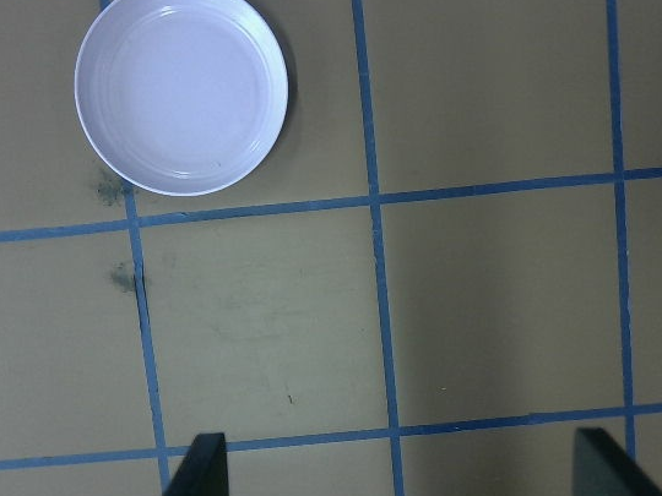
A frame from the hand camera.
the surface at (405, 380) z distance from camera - 575 mm
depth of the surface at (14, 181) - 572 mm
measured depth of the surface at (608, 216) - 547 mm
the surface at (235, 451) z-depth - 592 mm
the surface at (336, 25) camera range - 540 mm
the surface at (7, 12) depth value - 554 mm
